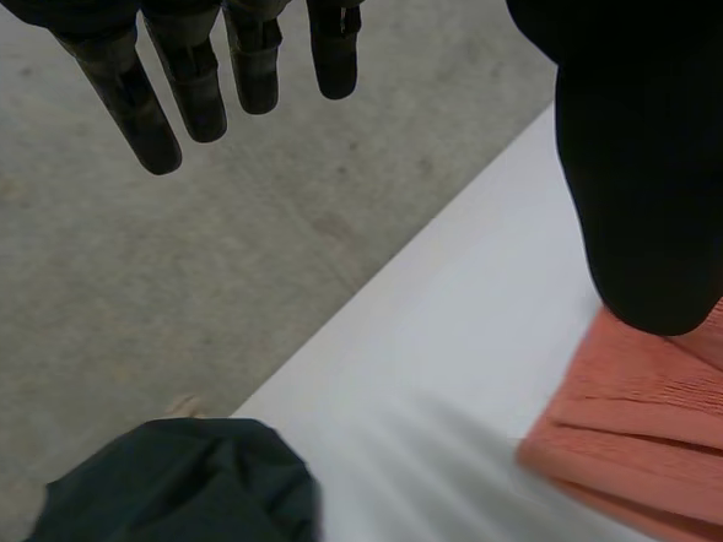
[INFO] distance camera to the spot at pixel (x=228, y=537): 27 cm
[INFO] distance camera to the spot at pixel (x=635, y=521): 21 cm
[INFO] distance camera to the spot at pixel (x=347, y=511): 34 cm
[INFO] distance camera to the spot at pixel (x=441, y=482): 30 cm
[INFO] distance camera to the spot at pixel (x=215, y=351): 66 cm
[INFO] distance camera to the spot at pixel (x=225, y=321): 66 cm
